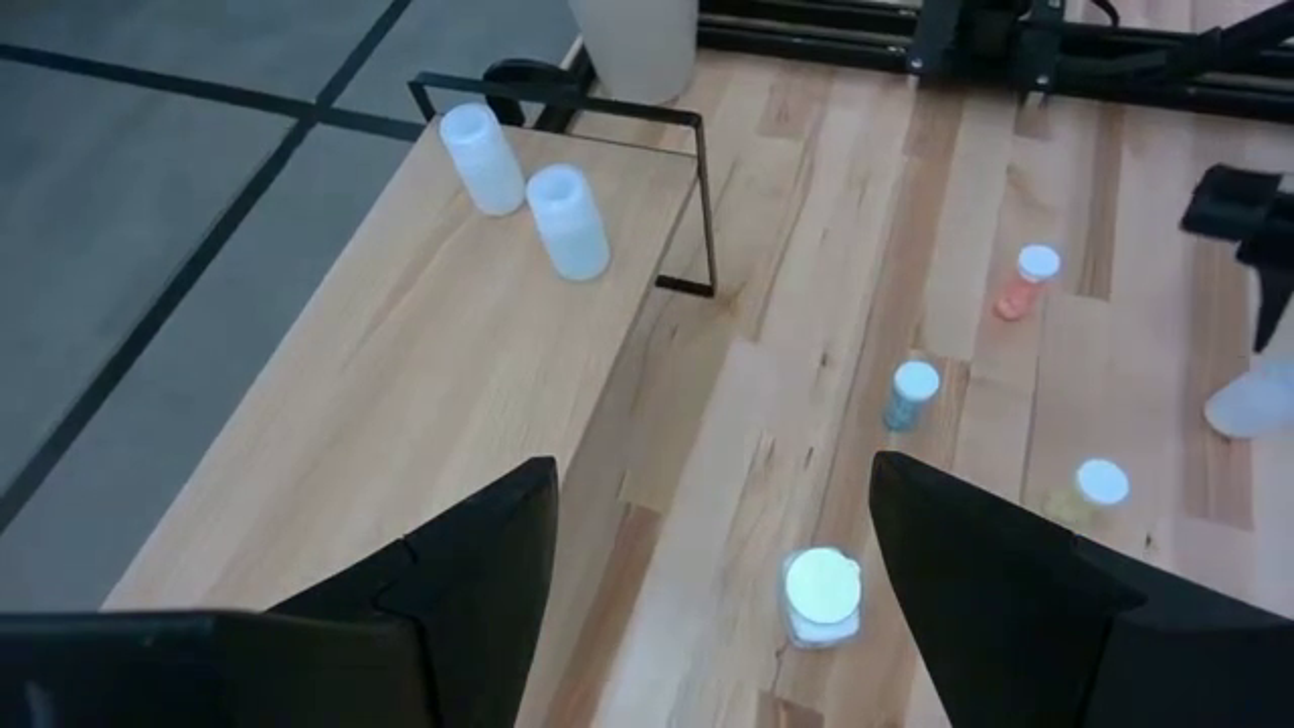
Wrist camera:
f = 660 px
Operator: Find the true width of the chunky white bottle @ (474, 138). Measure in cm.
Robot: 3.3cm
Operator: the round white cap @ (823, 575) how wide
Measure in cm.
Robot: 3.8cm
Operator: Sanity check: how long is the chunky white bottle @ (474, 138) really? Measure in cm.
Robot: 6.6cm
